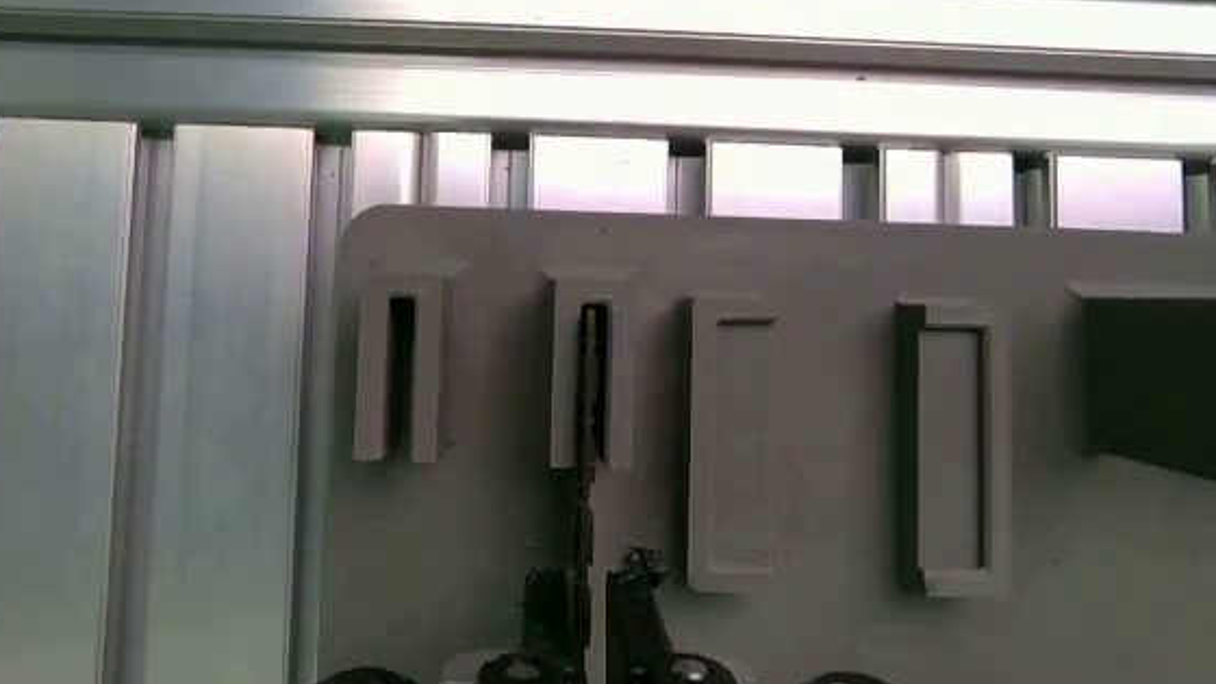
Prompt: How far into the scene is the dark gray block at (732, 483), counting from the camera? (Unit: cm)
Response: 17.2

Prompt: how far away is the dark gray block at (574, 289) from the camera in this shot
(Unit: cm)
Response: 16.3

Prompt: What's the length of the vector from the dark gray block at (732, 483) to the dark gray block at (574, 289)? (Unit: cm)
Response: 5.2

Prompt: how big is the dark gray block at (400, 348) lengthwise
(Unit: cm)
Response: 3.3

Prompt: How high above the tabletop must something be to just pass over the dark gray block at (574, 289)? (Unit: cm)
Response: 3.0

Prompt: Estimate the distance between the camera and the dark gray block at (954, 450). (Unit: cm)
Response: 17.4

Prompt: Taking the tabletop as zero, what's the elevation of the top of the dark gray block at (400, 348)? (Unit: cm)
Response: 3.0

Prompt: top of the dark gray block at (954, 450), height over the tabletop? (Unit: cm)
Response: 1.9

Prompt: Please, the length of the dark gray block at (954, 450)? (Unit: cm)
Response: 5.9

